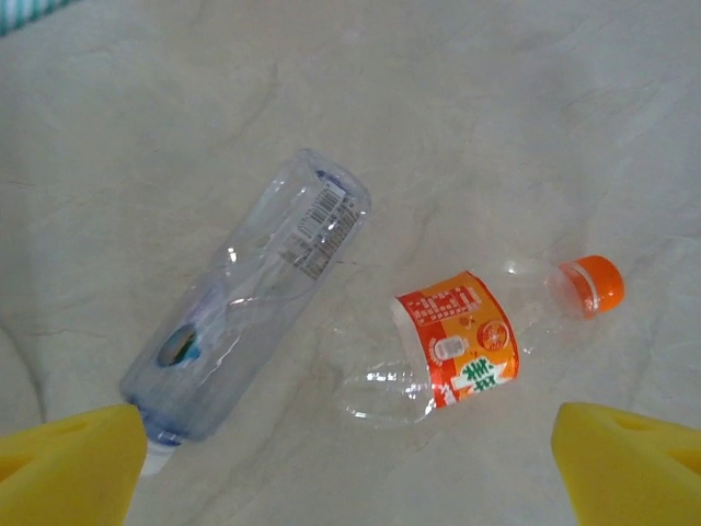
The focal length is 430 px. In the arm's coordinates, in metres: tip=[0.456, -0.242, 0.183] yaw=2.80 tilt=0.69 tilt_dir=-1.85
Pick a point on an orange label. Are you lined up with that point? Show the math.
Orange label: at (460, 345)
Going straight down, the gripper lands at: (357, 396)
Offset right in the picture: about 0.045 m
Offset up in the picture: about 0.021 m
Picture right, in the arm's axes = (cos(yaw), sin(yaw)) = (cos(2.80), sin(2.80)) = (-0.942, 0.335)
Picture up, in the arm's axes = (-sin(yaw), cos(yaw)) = (-0.335, -0.942)
Move = offset right * picture right + offset up * picture up = 0.045 * (-0.942, 0.335) + 0.021 * (-0.335, -0.942) = (-0.049, -0.005) m
New position = tip + move = (0.456, -0.242) + (-0.049, -0.005) = (0.407, -0.247) m
Distance to move = sqrt((-0.049)^2 + (-0.005)^2) = 0.049 m
Lined up (within 0.02 m)? 0.049 >= 0.02, so no
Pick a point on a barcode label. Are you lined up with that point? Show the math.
Barcode label: at (319, 228)
Going straight down, the gripper lands at: (357, 396)
Offset right in the picture: about -0.018 m
Offset up in the picture: about 0.078 m
Picture right, in the arm's axes = (cos(yaw), sin(yaw)) = (cos(2.80), sin(2.80)) = (-0.942, 0.335)
Picture up, in the arm's axes = (-sin(yaw), cos(yaw)) = (-0.335, -0.942)
Move = offset right * picture right + offset up * picture up = -0.018 * (-0.942, 0.335) + 0.078 * (-0.335, -0.942) = (-0.009, -0.080) m
New position = tip + move = (0.456, -0.242) + (-0.009, -0.080) = (0.447, -0.322) m
Distance to move = sqrt((-0.009)^2 + (-0.080)^2) = 0.081 m
Lined up (within 0.02 m)? 0.081 >= 0.02, so no
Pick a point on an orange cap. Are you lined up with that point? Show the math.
Orange cap: at (597, 283)
Going straight down, the gripper lands at: (357, 396)
Offset right in the picture: about 0.120 m
Offset up in the picture: about 0.053 m
Picture right, in the arm's axes = (cos(yaw), sin(yaw)) = (cos(2.80), sin(2.80)) = (-0.942, 0.335)
Picture up, in the arm's axes = (-sin(yaw), cos(yaw)) = (-0.335, -0.942)
Move = offset right * picture right + offset up * picture up = 0.120 * (-0.942, 0.335) + 0.053 * (-0.335, -0.942) = (-0.131, -0.010) m
New position = tip + move = (0.456, -0.242) + (-0.131, -0.010) = (0.325, -0.252) m
Distance to move = sqrt((-0.131)^2 + (-0.010)^2) = 0.131 m
Lined up (within 0.02 m)? 0.131 >= 0.02, so no
